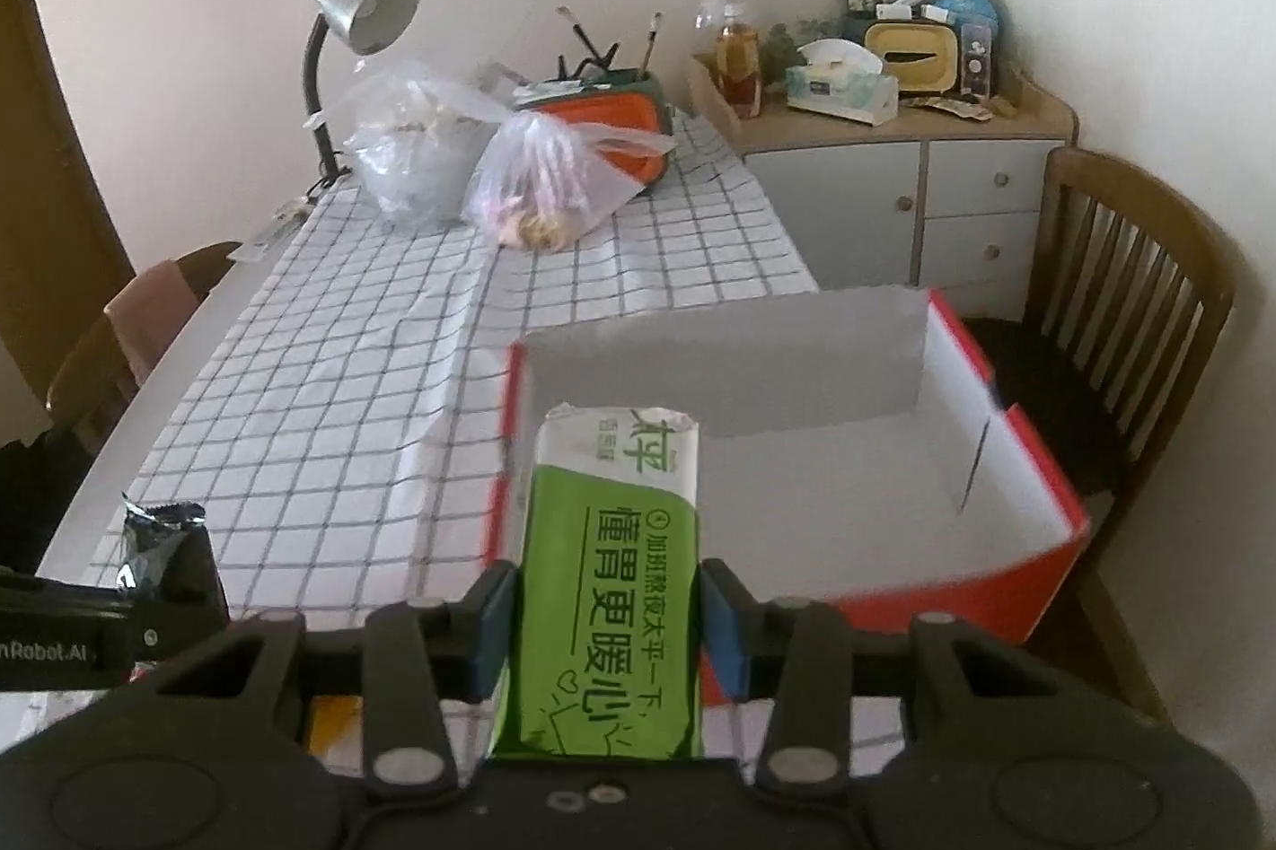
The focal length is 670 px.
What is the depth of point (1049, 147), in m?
0.844
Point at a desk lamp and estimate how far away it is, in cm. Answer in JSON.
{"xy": [365, 3], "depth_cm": 71.7}
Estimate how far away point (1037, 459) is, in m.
0.279
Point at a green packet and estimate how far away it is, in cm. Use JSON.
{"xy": [605, 635], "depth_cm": 12.3}
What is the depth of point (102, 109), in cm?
96.4
